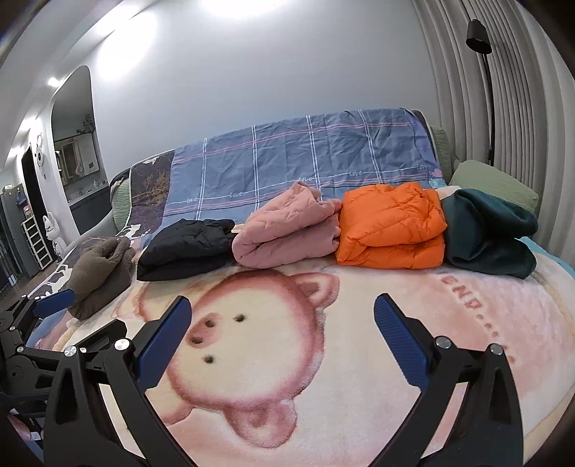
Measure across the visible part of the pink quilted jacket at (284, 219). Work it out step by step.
Actual span ≈ 15.2 cm
Endpoints: (279, 194), (294, 262)
Span in pixels = √((294 − 279)² + (262 − 194)²) = 70 px
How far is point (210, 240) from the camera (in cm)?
46.6
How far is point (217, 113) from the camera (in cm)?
120.5
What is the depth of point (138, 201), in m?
1.27
